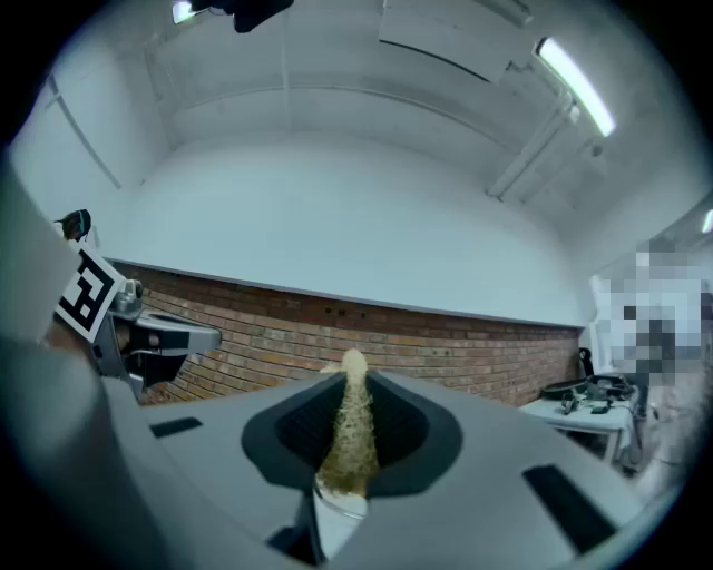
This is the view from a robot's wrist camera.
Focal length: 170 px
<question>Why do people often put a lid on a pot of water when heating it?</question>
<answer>So it boils faster</answer>
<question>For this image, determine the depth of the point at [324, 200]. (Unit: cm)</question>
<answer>roughly 98.3 cm</answer>
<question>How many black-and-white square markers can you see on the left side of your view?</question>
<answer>One</answer>
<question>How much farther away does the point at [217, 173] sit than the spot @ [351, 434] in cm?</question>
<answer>roughly 89.1 cm</answer>
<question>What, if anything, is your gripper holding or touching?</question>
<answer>It seems to be holding a long, yellowish-brown, rough-textured object with a pale lower end.</answer>
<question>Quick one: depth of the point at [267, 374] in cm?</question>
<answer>roughly 73.4 cm</answer>
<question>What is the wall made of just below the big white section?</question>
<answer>Reddish-brown bricks</answer>
